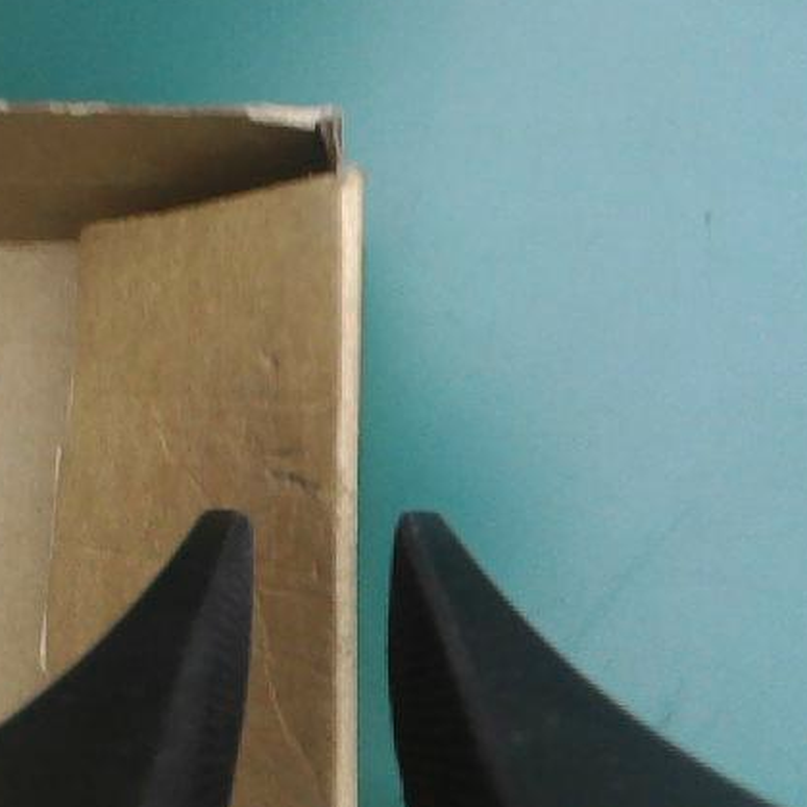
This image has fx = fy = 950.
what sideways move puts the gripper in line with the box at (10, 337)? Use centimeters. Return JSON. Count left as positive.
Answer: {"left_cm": 9.2}
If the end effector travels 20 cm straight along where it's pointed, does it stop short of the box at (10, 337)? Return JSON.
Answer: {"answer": false}
